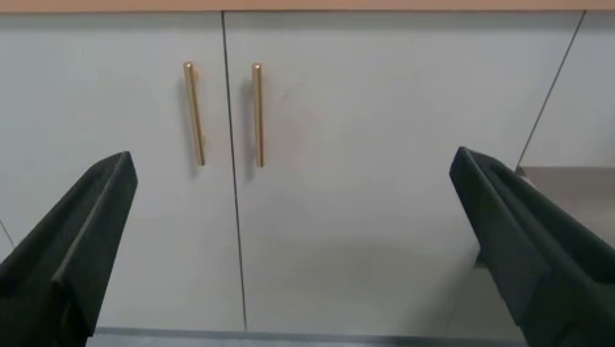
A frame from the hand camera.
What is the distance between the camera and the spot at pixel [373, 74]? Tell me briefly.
Looks like 0.502m.
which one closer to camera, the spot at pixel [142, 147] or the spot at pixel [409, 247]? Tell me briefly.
Looks like the spot at pixel [142, 147].
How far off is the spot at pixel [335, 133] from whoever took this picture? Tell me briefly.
Its depth is about 0.549m.
